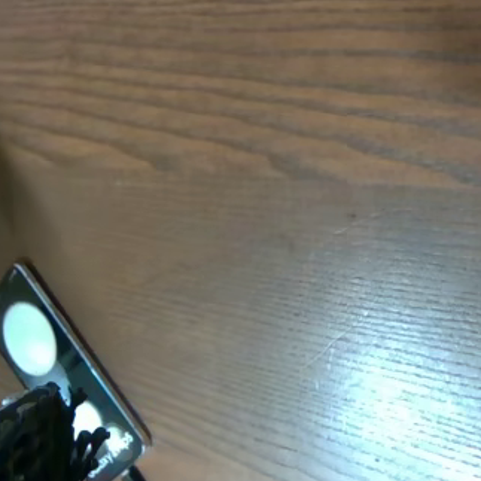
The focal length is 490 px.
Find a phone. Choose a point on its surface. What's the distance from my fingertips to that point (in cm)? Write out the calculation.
Where the fingertips would meet: pixel (293, 413), depth ≈ 9.5 cm
Phone: pixel (26, 322), depth ≈ 34.8 cm
Ahead = object depth − fingertip depth = 34.8 − 9.5 = 25.3 cm
Right of the fingertips ≈ -19.4 cm
Down from the fingertips ≈ 2.8 cm
Total distance = √(ahead² + right² + down²) = √(25.3² + (-19.4)² + 2.8²) = 32.0 cm
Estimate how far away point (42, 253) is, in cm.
34.2
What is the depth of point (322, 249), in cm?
25.3
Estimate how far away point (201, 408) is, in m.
0.299
